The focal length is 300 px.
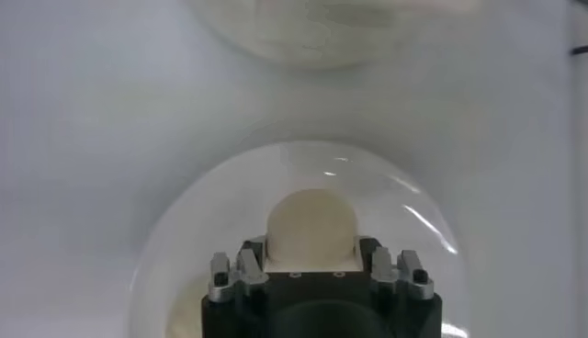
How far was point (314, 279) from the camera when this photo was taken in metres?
0.155

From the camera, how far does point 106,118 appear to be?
263mm

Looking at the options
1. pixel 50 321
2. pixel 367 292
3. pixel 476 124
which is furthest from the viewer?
pixel 476 124

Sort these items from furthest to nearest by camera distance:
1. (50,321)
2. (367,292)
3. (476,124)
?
(476,124) > (50,321) > (367,292)

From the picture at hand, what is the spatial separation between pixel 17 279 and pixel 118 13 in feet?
0.799

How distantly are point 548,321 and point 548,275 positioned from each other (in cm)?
4.8

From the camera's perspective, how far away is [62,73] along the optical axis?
0.851 feet

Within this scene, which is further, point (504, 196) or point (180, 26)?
point (504, 196)

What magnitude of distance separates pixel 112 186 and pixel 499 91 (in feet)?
1.260

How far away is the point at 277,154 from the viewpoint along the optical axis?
267 millimetres

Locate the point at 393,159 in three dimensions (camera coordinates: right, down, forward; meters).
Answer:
(0.094, -0.015, 0.293)

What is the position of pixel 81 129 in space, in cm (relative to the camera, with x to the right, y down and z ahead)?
(-18.7, -3.9, 26.0)

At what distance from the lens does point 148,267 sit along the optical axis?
0.848 ft

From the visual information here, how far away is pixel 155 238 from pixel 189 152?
0.260 feet

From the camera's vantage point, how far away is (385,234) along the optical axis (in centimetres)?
28.4

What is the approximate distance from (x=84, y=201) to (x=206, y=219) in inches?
4.19

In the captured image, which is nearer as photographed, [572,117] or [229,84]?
[229,84]

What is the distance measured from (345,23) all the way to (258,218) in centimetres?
20.1

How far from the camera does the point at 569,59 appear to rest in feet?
1.044

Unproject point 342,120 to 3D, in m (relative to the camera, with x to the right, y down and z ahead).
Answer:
(0.043, -0.051, 0.288)

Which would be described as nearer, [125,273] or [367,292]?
[367,292]

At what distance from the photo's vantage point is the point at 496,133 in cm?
30.7

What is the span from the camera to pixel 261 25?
278 millimetres
